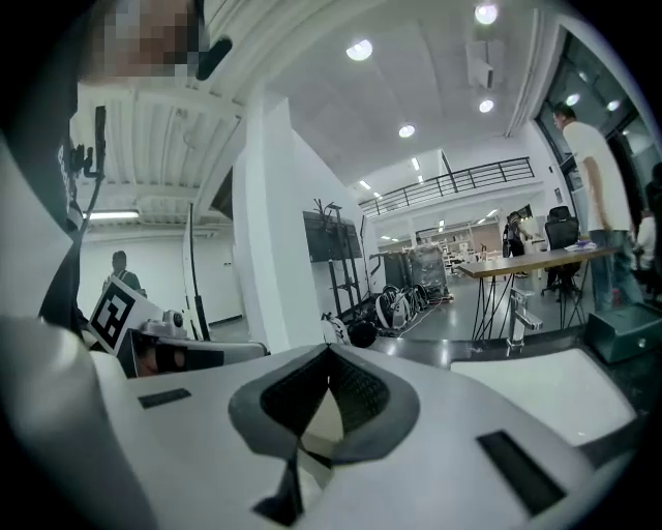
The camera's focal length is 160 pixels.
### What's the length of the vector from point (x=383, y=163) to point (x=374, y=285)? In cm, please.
573 cm

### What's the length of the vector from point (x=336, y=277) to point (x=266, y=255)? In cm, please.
150 cm

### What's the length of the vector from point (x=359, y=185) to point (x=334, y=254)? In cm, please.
688 cm

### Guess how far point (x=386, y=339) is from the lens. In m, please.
0.59 m

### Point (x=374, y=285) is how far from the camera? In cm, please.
296 cm

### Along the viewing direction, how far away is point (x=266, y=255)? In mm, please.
706 mm

